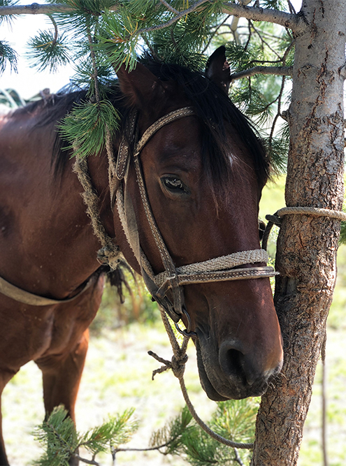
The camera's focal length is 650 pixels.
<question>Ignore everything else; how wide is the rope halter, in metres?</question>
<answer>Somewhere near 0.219 m.</answer>
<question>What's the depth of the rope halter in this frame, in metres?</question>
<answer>It's 1.101 m away.</answer>
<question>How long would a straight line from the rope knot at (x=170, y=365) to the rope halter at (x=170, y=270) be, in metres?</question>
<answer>I'd say 0.200 m.</answer>
